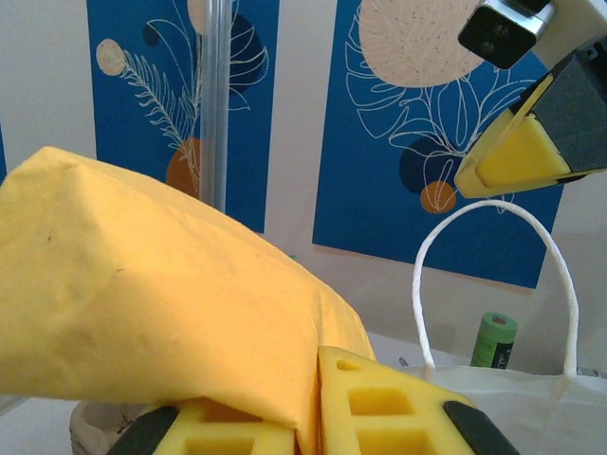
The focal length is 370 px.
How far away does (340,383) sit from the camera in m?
0.071

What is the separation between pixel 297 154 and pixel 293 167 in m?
0.028

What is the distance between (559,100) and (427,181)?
1.642 feet

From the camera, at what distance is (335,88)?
694mm

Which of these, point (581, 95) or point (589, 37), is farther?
point (589, 37)

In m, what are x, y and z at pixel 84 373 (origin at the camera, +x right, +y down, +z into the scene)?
(-0.041, 0.027, 0.069)

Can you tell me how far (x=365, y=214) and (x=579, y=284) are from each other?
1.248 feet

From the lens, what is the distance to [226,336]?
0.070 metres

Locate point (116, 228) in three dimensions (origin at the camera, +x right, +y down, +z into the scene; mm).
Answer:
(-36, 0, 71)

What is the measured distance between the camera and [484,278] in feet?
2.206

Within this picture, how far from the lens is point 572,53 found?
7.32 inches

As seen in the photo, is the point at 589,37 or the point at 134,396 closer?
the point at 134,396

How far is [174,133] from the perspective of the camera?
69.3 centimetres

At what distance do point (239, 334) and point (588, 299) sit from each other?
74.4 centimetres

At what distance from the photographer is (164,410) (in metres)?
0.062

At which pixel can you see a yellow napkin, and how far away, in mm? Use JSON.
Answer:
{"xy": [171, 284], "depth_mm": 70}

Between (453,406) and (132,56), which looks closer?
(453,406)

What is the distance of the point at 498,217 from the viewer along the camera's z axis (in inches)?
25.31
